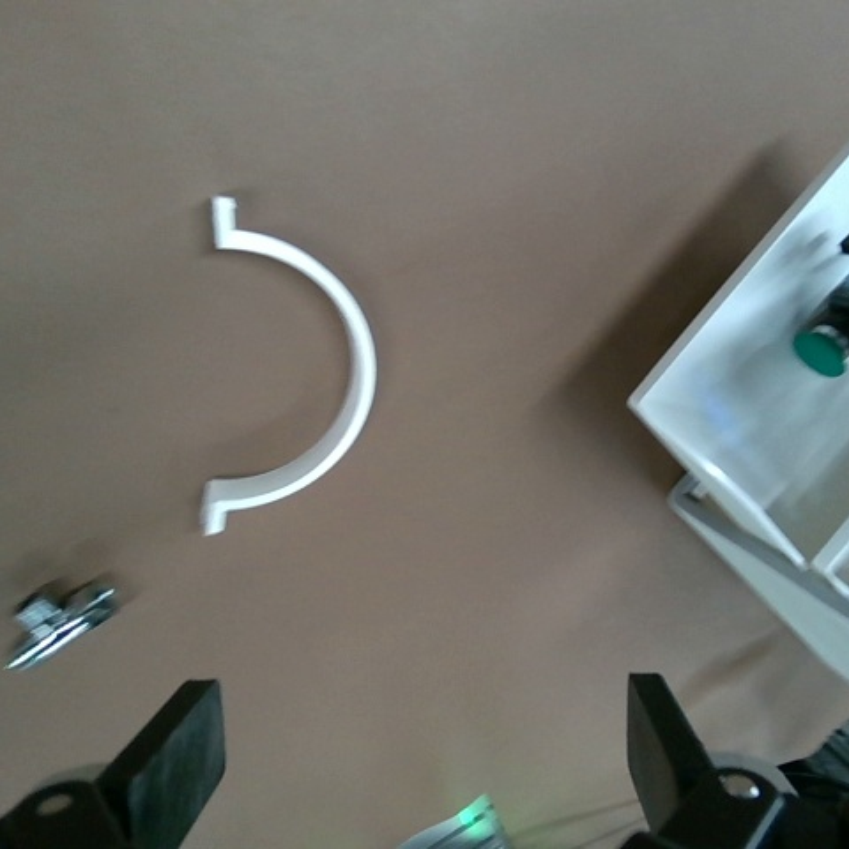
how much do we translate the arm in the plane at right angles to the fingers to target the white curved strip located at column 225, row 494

left by 5.4 inches; up by 0.1 inches

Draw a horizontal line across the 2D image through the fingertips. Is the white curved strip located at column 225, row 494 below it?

no

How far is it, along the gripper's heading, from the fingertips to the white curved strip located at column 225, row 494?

approx. 9.7 inches

